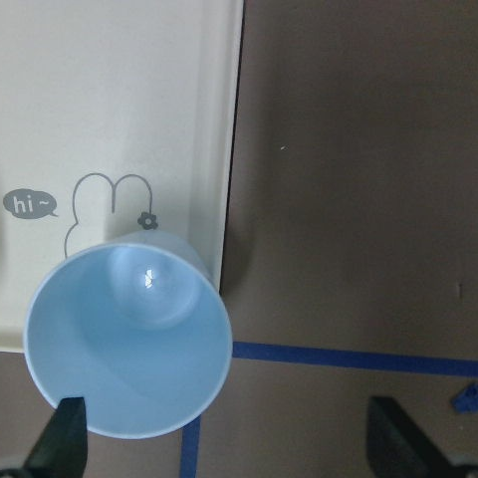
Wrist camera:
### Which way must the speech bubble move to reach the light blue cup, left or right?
Right

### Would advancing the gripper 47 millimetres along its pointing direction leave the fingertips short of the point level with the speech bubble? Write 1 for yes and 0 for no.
1

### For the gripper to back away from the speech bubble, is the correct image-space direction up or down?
Down

